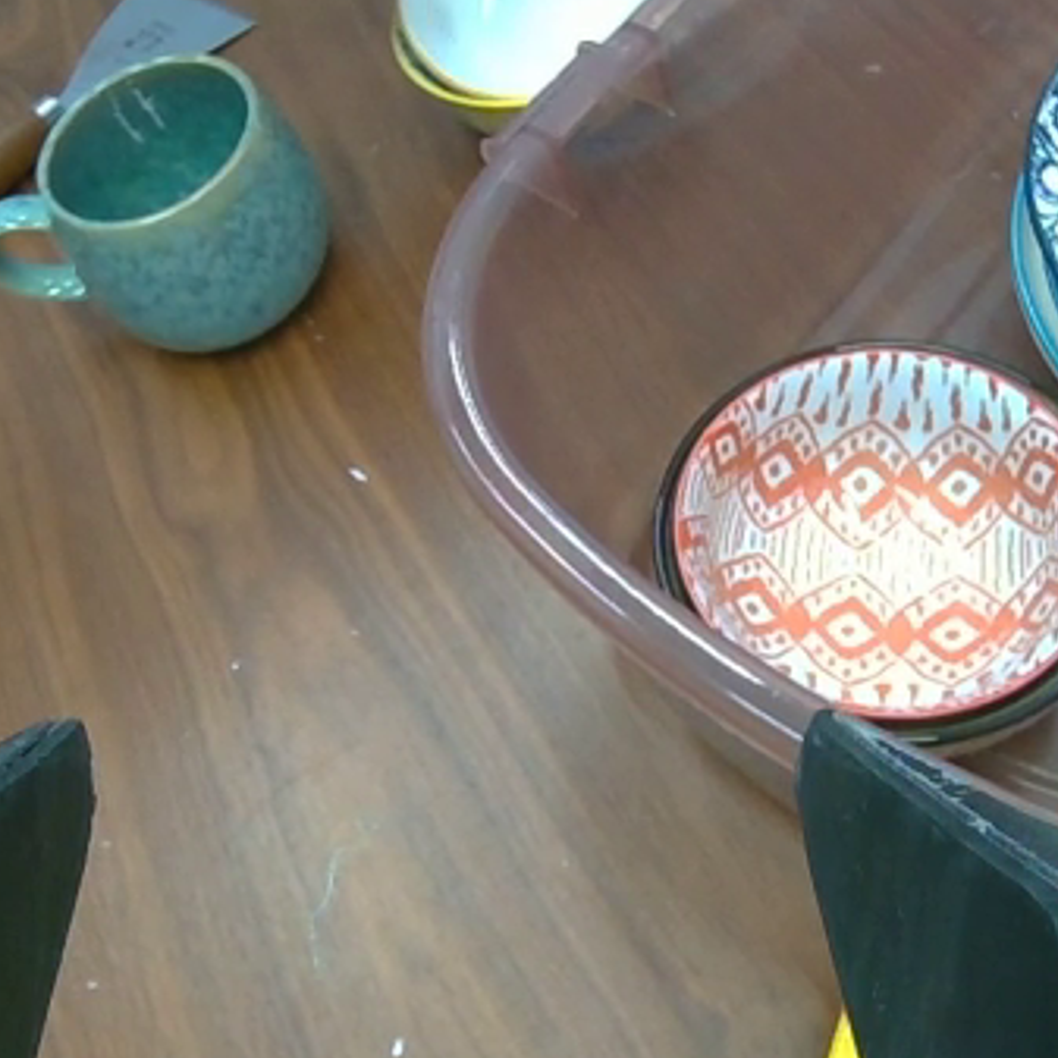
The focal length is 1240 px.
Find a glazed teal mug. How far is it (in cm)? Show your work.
Location: (233, 240)
Edge pixels: (54, 127), (290, 309)
Apparent size = √((290 − 54)² + (309 − 127)²) = 298 px
Physical size ≈ 11.8 cm
Distance = focal length × physical size ÷ apparent size = 1240 × 11.8 ÷ 298 = 49.1 cm
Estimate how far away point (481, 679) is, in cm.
43.2
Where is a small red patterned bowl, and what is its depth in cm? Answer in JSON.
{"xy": [883, 516], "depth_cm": 39.3}
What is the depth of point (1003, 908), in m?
0.09
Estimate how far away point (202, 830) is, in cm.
43.4
